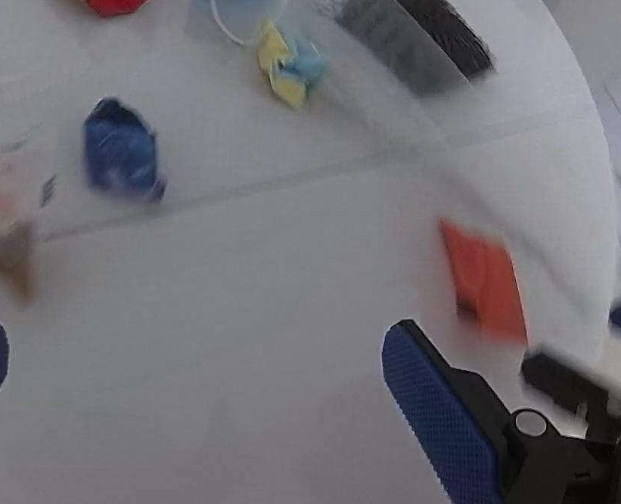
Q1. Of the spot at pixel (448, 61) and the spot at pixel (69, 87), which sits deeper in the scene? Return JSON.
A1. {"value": "spot at pixel (448, 61)"}

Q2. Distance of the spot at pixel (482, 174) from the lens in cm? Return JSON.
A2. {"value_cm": 32.2}

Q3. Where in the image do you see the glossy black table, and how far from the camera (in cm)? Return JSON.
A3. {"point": null, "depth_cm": null}

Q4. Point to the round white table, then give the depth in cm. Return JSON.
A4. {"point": [203, 465], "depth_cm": 18.2}

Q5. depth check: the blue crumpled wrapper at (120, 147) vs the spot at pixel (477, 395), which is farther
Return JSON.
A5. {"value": "blue crumpled wrapper at (120, 147)"}

